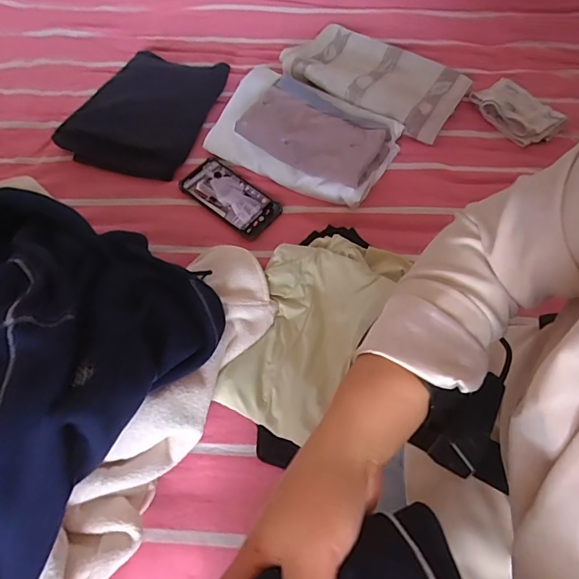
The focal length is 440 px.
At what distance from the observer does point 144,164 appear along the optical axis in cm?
77.4

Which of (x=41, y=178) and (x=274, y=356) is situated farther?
(x=41, y=178)

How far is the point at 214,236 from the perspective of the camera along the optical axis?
69.5cm

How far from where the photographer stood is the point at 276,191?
71.7cm

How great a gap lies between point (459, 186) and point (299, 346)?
0.375m

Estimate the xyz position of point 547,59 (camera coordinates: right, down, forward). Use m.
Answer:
(0.519, -0.462, 0.781)

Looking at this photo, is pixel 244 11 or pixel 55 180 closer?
pixel 55 180

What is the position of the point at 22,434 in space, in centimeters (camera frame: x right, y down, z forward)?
(-19.4, 10.5, 36.9)

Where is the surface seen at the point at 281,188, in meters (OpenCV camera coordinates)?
(-0.011, -0.168, 0.716)

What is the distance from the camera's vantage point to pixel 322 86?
0.767 m

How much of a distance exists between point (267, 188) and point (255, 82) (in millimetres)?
223

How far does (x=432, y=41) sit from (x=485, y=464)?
2.721ft

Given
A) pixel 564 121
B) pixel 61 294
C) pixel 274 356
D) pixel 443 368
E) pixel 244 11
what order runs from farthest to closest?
1. pixel 244 11
2. pixel 564 121
3. pixel 274 356
4. pixel 61 294
5. pixel 443 368

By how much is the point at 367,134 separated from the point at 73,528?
629 mm

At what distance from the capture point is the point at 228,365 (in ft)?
1.801

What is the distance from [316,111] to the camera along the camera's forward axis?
72.1 cm

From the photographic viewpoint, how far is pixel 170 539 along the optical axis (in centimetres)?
52.4

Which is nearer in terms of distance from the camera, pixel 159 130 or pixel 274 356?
pixel 274 356

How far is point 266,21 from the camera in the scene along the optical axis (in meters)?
0.957

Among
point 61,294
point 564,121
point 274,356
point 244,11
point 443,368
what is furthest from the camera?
point 244,11

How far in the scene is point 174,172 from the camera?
0.766 m

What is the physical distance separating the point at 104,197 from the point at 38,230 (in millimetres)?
223

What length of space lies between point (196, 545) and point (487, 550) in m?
0.314
